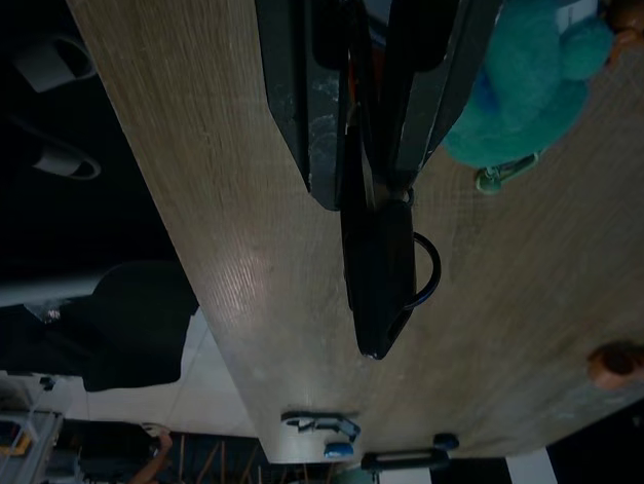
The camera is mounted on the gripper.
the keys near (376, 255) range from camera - 9.1 centimeters.
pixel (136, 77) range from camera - 23.6 centimeters.
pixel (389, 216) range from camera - 9.2 centimeters.
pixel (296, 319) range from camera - 45.9 centimeters.
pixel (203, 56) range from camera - 22.8 centimeters.
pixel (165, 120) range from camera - 26.1 centimeters.
